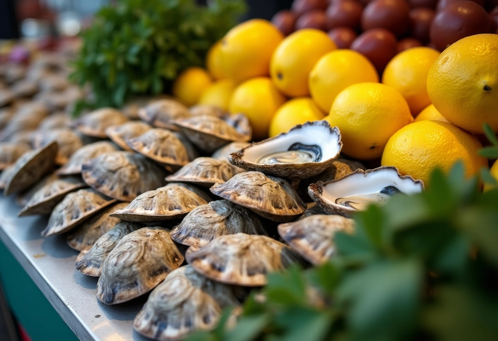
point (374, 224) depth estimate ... 29.7 centimetres.
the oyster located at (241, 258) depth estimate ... 37.3 centimetres.
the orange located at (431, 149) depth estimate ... 42.9 centimetres.
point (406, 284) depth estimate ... 27.1 centimetres.
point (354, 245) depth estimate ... 30.2 centimetres.
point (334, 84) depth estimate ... 54.3 centimetres.
